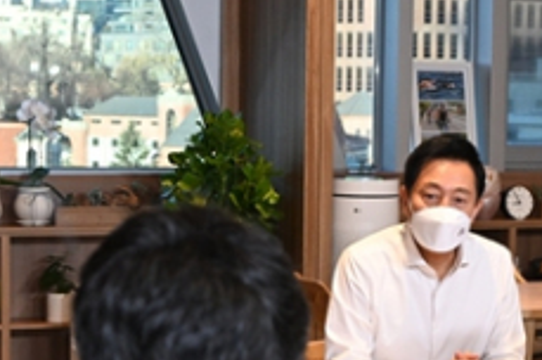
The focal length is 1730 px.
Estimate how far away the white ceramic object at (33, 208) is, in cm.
800.0
